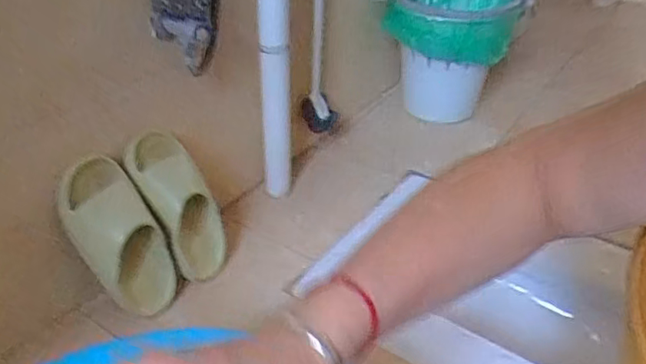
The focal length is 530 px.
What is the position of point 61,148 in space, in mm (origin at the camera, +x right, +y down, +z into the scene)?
(-339, -44, 672)

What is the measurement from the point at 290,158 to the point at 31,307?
0.556m

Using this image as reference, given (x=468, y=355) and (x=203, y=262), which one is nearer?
(x=468, y=355)

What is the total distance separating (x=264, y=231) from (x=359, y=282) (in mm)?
649

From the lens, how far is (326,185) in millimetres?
1154

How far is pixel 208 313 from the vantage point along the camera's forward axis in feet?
2.535

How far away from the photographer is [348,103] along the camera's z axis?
1.322m

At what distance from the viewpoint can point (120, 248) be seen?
68.2cm

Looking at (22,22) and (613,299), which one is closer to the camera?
(22,22)

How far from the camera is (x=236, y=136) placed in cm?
94.2

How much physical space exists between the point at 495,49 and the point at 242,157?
0.645 meters

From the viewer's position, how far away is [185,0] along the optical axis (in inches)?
26.50

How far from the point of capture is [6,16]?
1.789 feet

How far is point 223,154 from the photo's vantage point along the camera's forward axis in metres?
0.979

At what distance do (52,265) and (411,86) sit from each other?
0.770 metres

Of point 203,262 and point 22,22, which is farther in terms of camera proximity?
point 203,262

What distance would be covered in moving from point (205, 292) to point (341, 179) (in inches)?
18.71

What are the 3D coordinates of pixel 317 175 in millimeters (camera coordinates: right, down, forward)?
(-12, -15, 1137)

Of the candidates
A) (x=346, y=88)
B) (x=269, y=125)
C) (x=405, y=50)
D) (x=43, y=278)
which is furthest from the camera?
(x=346, y=88)

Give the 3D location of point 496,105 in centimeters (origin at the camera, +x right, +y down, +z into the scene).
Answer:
(43.4, -19.3, 137.0)

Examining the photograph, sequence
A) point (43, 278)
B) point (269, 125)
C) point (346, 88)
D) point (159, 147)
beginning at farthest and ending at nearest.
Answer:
point (346, 88) → point (269, 125) → point (159, 147) → point (43, 278)

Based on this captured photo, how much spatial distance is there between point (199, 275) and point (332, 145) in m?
0.464

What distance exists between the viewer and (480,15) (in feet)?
3.711
